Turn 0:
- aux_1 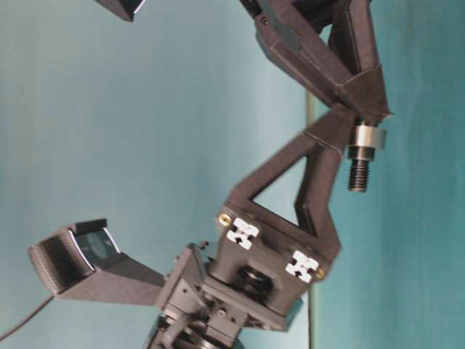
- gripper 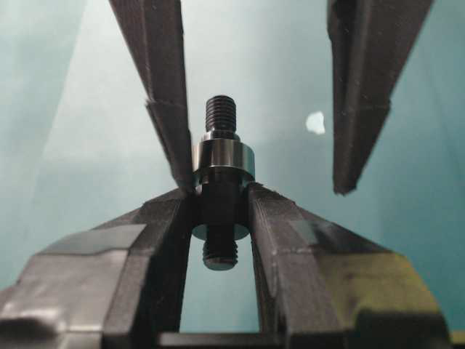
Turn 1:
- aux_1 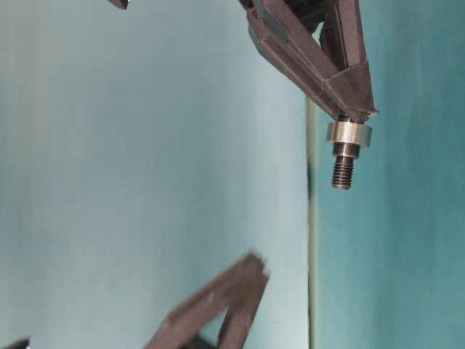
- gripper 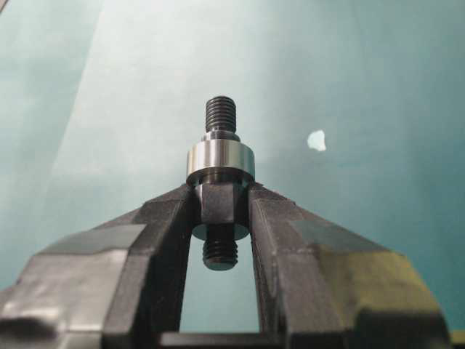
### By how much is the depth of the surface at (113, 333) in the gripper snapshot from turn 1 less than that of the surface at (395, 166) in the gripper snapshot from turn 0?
0.201 metres

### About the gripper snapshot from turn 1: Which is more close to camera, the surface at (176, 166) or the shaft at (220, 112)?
the shaft at (220, 112)

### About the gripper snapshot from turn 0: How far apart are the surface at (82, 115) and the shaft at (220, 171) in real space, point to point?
0.178 metres

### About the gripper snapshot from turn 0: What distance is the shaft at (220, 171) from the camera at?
0.158 metres

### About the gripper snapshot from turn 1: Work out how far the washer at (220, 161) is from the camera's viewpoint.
0.157 metres

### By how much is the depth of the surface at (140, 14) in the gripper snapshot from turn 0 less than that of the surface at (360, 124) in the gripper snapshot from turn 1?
0.199 metres

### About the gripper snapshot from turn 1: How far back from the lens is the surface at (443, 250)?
0.245 metres

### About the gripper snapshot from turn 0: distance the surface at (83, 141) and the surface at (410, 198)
0.196 metres

